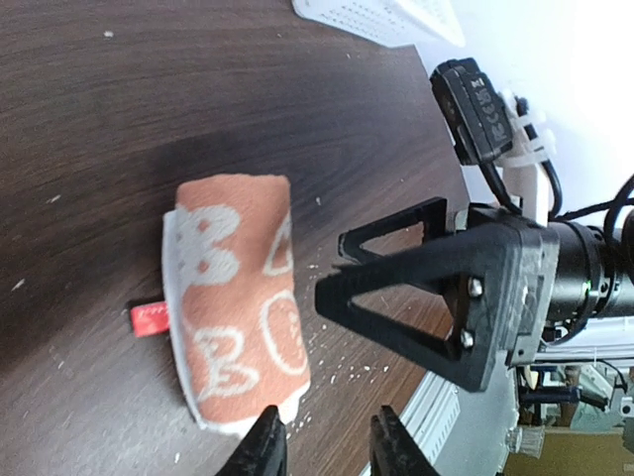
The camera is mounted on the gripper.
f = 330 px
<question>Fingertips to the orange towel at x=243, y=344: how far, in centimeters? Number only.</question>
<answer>7.3</answer>
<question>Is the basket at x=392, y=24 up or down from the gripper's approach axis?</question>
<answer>up</answer>
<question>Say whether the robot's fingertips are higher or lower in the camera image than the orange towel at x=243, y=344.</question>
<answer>lower</answer>
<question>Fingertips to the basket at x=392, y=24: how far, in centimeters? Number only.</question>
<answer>38.1</answer>
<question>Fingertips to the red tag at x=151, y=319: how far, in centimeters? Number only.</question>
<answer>11.7</answer>
